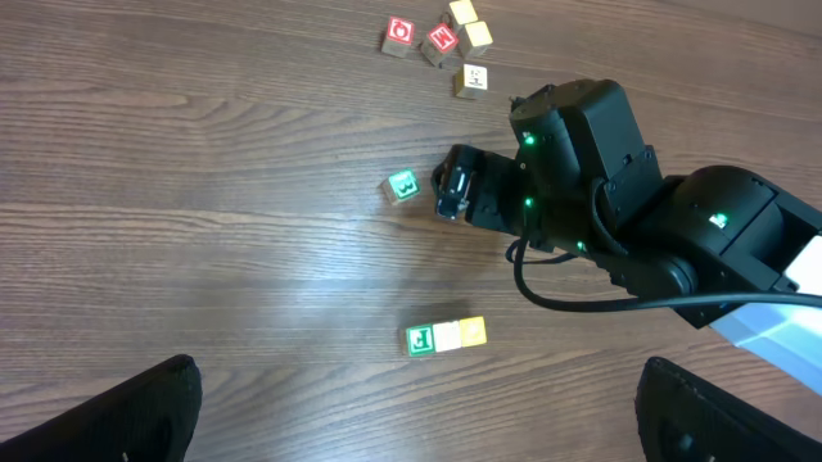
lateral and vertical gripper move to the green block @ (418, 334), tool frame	0.6 cm to the right / 22.0 cm down
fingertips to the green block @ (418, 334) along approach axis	27.9 cm
